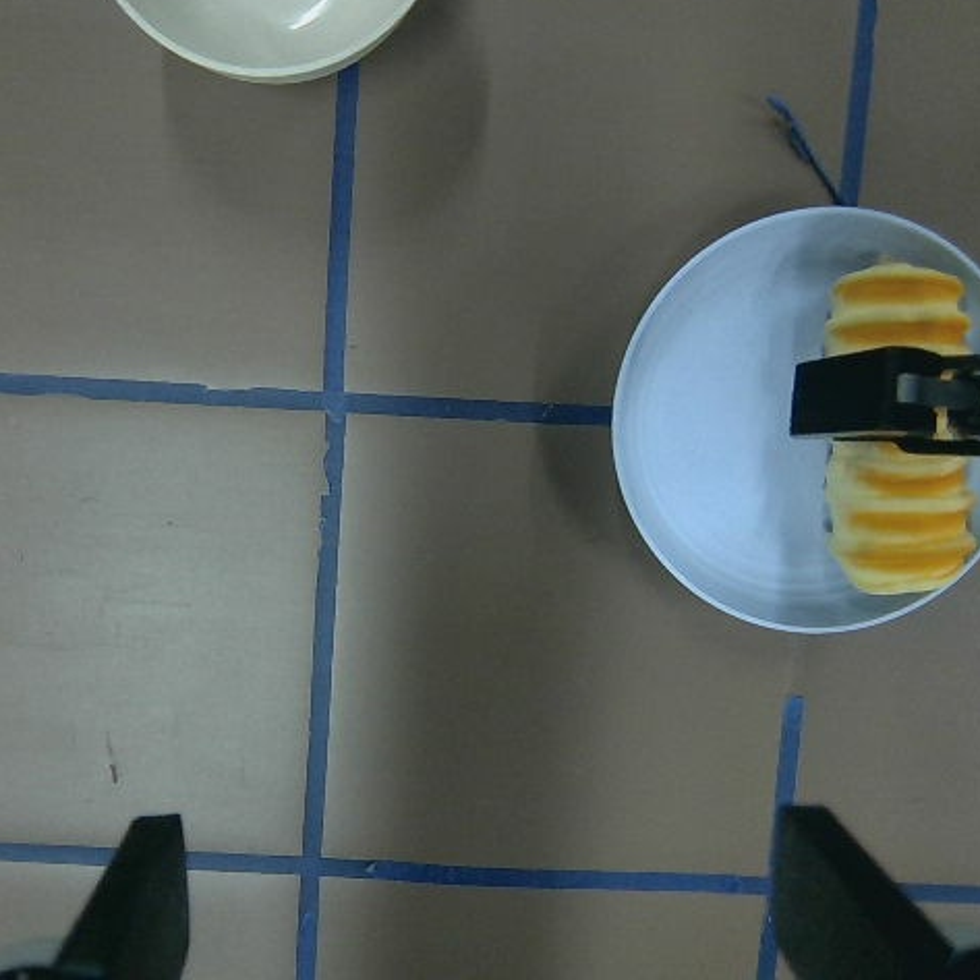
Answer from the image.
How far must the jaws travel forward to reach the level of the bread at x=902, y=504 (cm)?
28cm
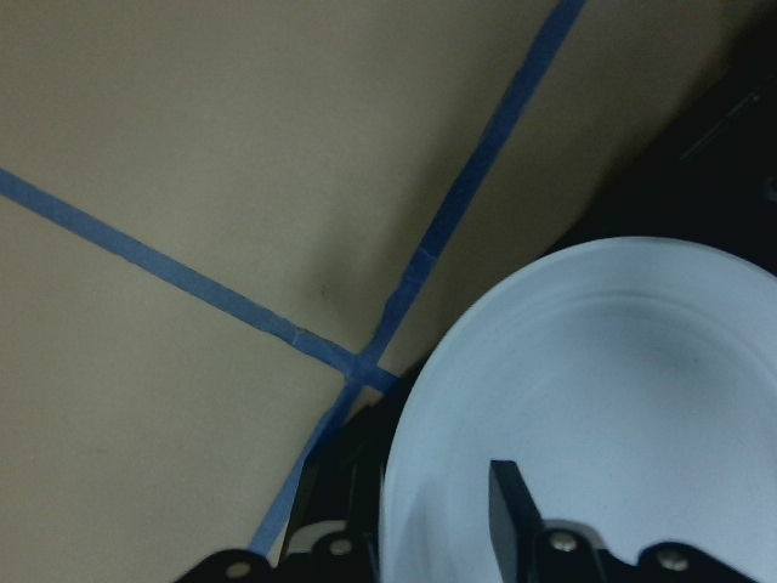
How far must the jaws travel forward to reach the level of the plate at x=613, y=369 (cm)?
5cm
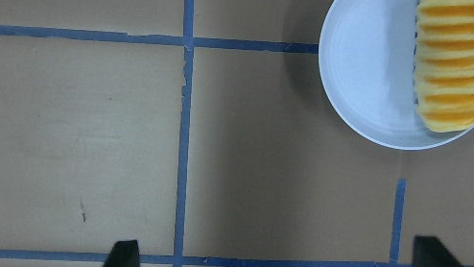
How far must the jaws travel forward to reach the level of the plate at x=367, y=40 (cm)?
33cm
